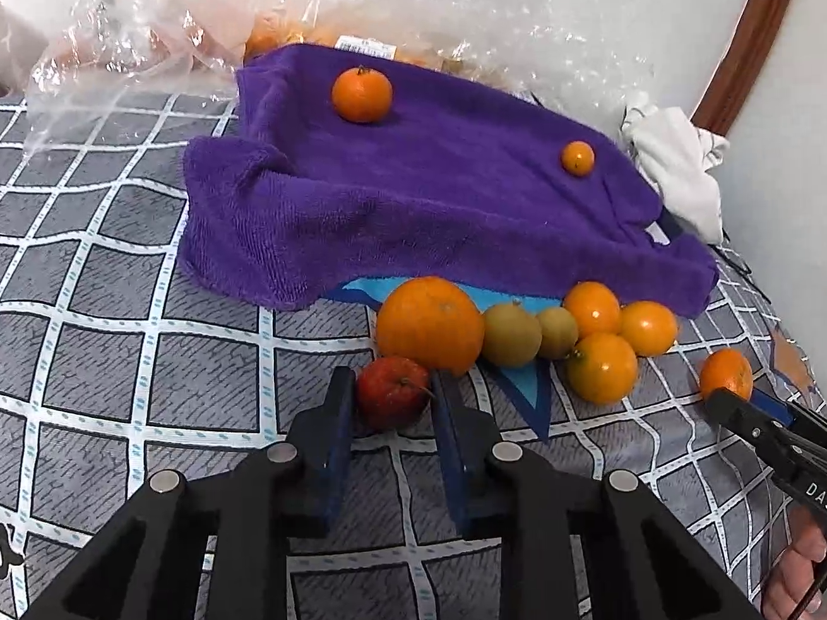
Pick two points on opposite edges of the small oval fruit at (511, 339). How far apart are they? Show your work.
Actual size: about 2.7 cm
Edge pixels: (511, 367), (513, 302)
Size in pixels = sqrt((513 - 511)^2 + (367 - 302)^2) = 65 px
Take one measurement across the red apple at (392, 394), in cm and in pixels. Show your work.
Actual size: about 2.3 cm
Edge pixels: (390, 356), (395, 428)
Size in pixels = sqrt((395 - 390)^2 + (428 - 356)^2) = 72 px
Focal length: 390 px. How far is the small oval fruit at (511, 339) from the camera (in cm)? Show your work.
Depth = focal length * actual size / size in pixels = 390 * 2.7 / 65 = 16.2 cm
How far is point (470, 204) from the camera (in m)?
0.226
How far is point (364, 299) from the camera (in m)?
0.159
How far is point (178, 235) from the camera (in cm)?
14.8
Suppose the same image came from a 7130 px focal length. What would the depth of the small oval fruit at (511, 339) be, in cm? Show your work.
Depth = focal length * actual size / size in pixels = 7130 * 2.7 / 65 = 296.2 cm
